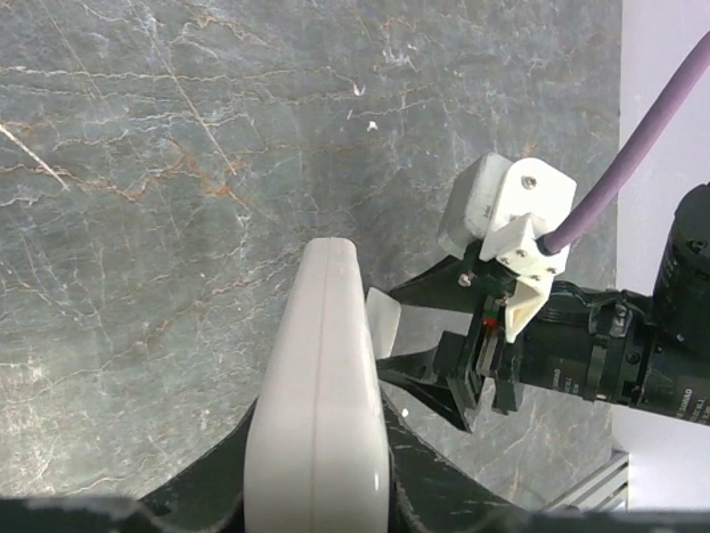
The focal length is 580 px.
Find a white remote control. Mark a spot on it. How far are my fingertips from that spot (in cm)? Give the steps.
Where the fingertips would meet: pixel (323, 395), depth ≈ 14.9 cm
White remote control: pixel (318, 346), depth ≈ 9.7 cm
Forward = object depth - fingertip depth = 9.7 - 14.9 = -5.2 cm
Right of the fingertips ≈ 0.0 cm
Down from the fingertips ≈ -1.5 cm
Straight-line distance = sqrt(forward^2 + right^2 + down^2) = sqrt((-5.2)^2 + 0.0^2 + (-1.5)^2) = 5.4 cm
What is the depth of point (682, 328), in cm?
24.0
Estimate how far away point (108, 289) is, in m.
0.255
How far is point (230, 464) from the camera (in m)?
0.091
